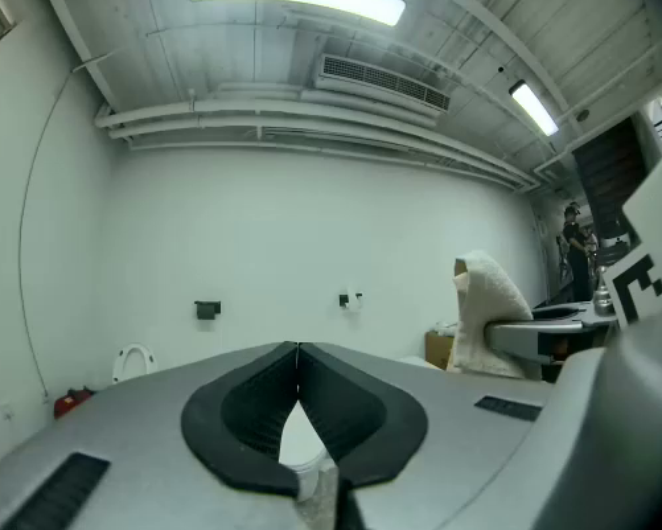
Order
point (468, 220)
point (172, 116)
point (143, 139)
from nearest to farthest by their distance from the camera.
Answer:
1. point (172, 116)
2. point (143, 139)
3. point (468, 220)

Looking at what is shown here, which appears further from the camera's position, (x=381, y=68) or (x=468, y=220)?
(x=468, y=220)

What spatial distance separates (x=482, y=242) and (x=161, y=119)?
3.971 metres

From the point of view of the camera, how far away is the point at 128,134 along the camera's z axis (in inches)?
39.37

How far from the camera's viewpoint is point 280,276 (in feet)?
5.320

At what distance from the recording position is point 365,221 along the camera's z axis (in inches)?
76.03

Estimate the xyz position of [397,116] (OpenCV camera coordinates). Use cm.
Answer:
(67.9, -136.8, 157.9)

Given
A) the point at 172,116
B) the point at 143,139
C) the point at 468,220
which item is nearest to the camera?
the point at 172,116

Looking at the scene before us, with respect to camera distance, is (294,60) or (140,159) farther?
(140,159)

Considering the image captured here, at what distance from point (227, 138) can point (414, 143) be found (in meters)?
1.948

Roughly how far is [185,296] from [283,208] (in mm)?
1141

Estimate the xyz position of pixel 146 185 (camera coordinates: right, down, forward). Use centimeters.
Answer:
(-174.1, -72.2, 130.3)

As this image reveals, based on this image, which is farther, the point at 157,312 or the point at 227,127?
the point at 227,127

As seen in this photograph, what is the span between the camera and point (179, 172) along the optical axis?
142.1 cm

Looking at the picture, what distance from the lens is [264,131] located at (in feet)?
5.154

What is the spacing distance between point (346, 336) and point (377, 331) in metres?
0.298

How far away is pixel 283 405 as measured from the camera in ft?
0.314

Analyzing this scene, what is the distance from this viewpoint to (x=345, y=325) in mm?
1744

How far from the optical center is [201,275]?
1419mm

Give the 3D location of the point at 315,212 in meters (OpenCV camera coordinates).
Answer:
(-0.139, -0.486, 1.785)

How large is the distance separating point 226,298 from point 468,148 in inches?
118.13

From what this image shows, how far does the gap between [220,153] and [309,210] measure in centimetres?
107.9

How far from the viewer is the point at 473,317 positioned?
0.620 ft
